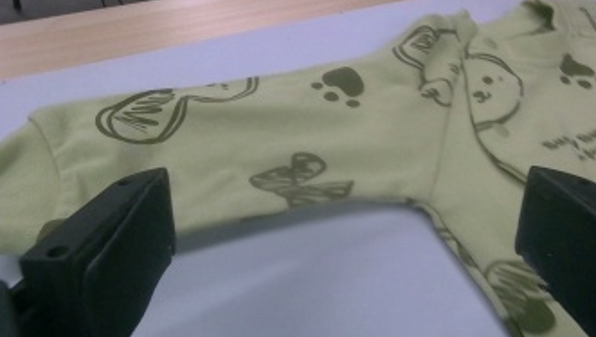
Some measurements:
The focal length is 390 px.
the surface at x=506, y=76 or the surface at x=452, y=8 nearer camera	The surface at x=506, y=76
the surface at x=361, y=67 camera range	21.2 centimeters
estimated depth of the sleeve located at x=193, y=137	17.8 centimeters
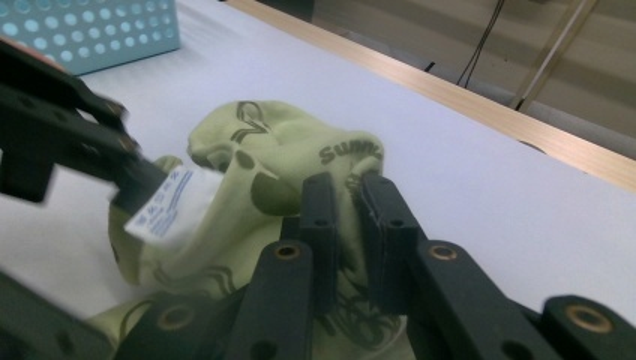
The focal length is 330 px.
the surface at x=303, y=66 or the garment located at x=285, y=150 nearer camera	The garment located at x=285, y=150
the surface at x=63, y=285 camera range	17.7 centimeters
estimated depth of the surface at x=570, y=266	21.8 centimeters
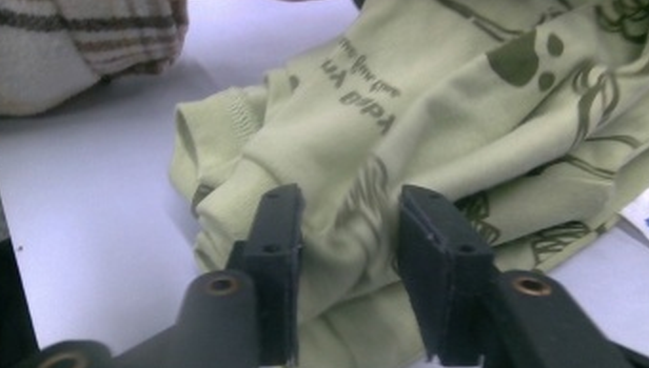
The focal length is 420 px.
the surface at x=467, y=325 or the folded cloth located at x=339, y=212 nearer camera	The surface at x=467, y=325
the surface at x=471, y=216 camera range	12.2 centimeters
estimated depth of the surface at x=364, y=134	10.8 centimeters
